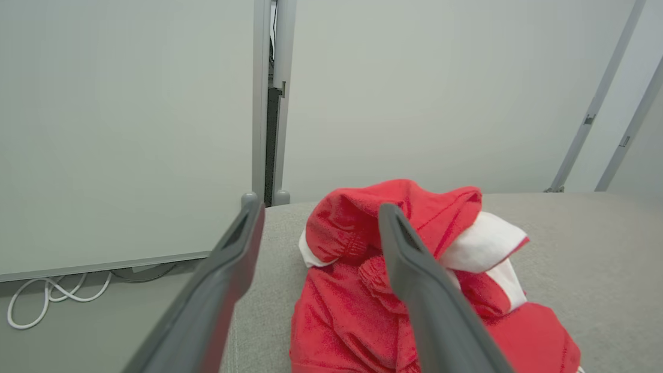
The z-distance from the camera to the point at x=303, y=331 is 20.7 cm.
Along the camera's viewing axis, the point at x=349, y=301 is 21.3 cm out.
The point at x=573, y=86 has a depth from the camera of 92.0 cm.
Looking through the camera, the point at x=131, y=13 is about 48.1 cm away.
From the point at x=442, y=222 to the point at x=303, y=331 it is 12.5 cm.
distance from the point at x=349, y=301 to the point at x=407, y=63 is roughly 63.3 cm
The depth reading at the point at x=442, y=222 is 17.4 cm.
